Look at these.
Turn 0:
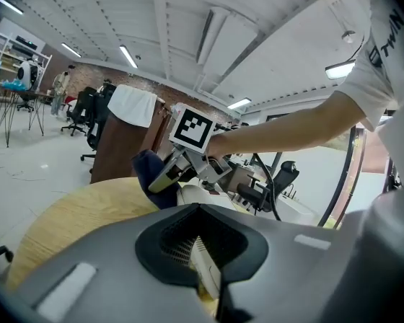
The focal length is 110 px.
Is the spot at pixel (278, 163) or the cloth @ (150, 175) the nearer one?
cloth @ (150, 175)
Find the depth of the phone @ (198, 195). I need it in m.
0.22
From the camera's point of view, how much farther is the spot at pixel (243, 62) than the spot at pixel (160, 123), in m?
0.72
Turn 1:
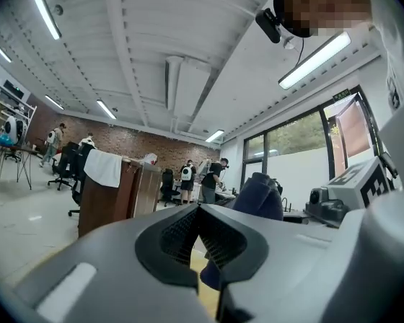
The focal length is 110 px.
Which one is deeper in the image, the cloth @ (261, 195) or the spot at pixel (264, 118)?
spot at pixel (264, 118)
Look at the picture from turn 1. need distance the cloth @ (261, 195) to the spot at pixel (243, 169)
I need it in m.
3.69
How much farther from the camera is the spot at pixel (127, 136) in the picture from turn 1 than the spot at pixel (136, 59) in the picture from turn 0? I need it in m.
1.40
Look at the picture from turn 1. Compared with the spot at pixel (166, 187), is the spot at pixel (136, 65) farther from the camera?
No
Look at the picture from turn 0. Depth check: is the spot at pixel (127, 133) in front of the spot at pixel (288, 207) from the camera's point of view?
Yes
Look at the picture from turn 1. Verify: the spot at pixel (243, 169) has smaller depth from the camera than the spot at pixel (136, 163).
No
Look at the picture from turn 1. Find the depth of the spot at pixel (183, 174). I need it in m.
3.28
